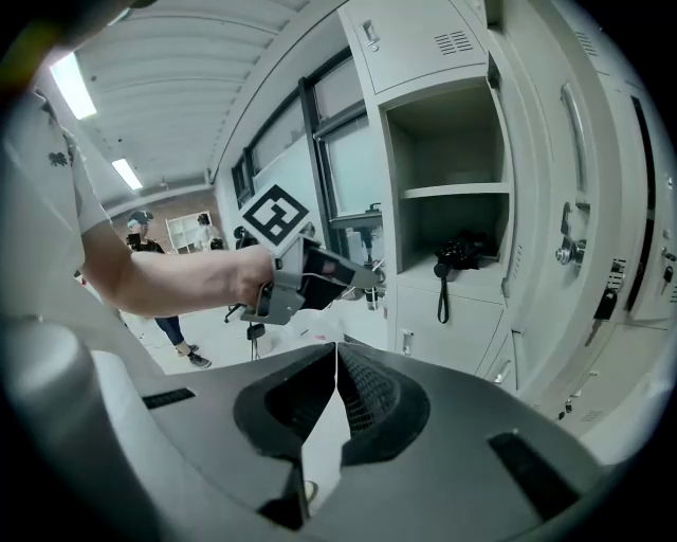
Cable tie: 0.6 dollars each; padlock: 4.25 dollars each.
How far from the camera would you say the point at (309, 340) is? 1526 millimetres
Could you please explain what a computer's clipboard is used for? It temporarily stores copied or cut content so that it can be pasted elsewhere.
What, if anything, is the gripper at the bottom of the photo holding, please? Nothing that can be clearly seen
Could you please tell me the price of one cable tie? 0.6 dollars
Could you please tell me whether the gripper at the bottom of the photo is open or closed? The gripper looks closed, with its two fingertips meeting.
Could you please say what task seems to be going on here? Someone seems to be using hand-held grippers to work with items at a set of lockers.
